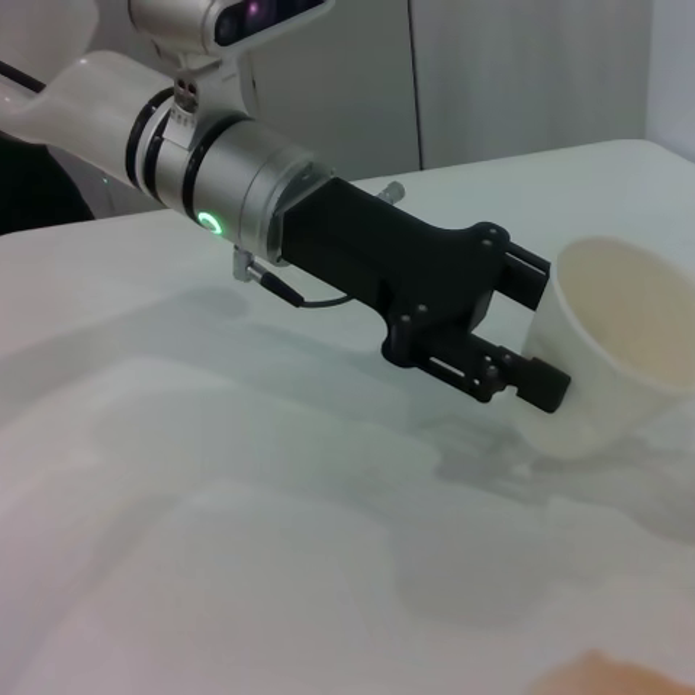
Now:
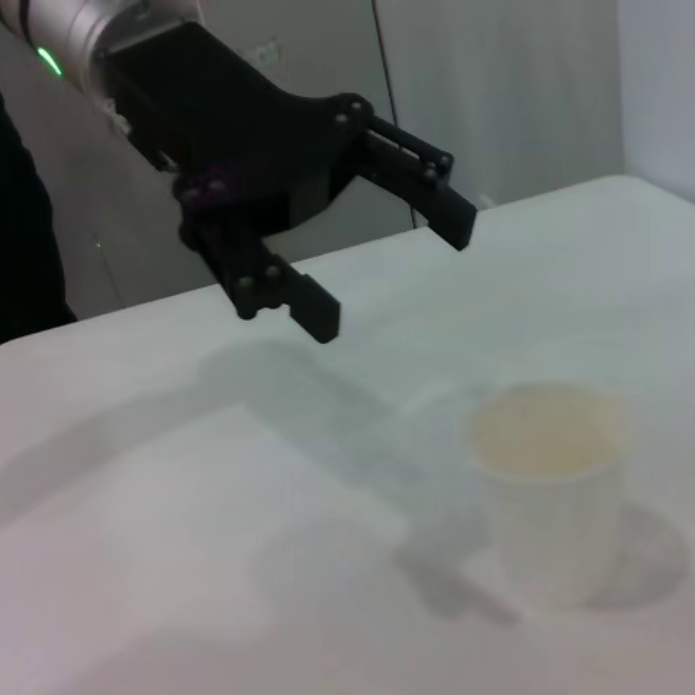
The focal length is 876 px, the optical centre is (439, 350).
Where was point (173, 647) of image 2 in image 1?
[144, 531]
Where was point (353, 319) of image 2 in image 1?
hidden
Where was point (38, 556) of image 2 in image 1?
[15, 437]
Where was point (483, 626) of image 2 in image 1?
[458, 538]
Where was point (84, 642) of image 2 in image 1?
[55, 519]
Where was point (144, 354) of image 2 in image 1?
[140, 263]
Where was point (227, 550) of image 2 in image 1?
[207, 448]
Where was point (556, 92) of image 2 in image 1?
[579, 60]
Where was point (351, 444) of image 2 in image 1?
[342, 364]
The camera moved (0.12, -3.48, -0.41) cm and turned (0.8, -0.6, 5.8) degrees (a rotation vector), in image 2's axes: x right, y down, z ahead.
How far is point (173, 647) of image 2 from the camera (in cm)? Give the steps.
Match in image 1: (144, 531)
Lens distortion: small
Without the rotation = (144, 531) rotated by (-0.8, 0.6, -5.8) degrees = (174, 572)
Shift in y = 572 − 647 = -75 px
Pixels from centre = 572 − 350 = 222 px
Depth = (focal length × move down − pixels from centre × move ahead) ÷ shift = (876 × (-3.48) − 222 × (-0.41)) ÷ (-75) = (-3048.48 − (-91.02)) ÷ (-75) = -2957.46 ÷ (-75) = 39.4 cm
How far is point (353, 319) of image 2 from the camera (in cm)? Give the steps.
Match in image 1: hidden, so can't triangulate
Depth ≈ 65.5 cm
